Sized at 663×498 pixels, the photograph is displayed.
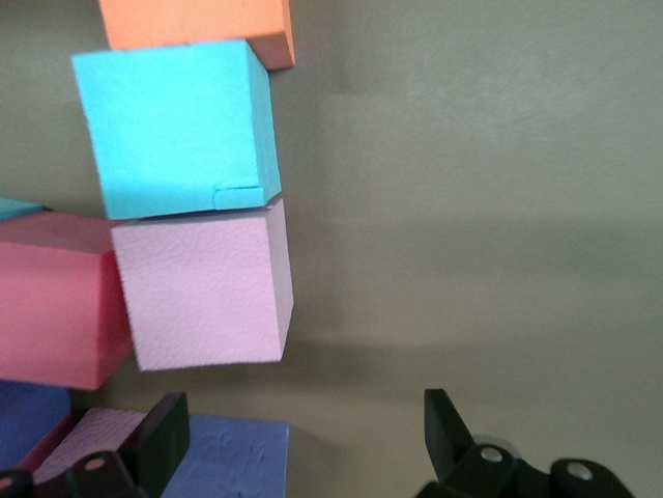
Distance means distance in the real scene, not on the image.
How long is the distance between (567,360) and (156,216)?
0.238m

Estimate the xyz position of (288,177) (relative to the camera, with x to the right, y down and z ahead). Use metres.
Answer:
(-0.024, -0.038, 0.209)

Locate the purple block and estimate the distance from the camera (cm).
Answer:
(233, 457), 21.1 cm

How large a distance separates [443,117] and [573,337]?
149 millimetres

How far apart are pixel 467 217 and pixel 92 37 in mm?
208

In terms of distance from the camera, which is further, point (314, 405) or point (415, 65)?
point (314, 405)

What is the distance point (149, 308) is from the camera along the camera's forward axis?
0.157m

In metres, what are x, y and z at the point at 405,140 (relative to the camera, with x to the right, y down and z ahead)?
(0.037, -0.057, 0.206)

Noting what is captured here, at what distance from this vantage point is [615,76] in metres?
0.201

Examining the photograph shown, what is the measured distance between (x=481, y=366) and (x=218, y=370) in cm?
15.5

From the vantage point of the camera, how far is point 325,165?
20.8 cm

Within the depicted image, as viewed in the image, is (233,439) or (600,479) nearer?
(600,479)

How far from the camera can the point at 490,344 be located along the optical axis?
0.233 metres

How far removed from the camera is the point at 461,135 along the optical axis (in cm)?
20.6

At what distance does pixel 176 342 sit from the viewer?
0.526 ft

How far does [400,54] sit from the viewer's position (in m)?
0.196

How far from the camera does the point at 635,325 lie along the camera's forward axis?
0.233 meters

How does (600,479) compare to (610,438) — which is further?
(610,438)
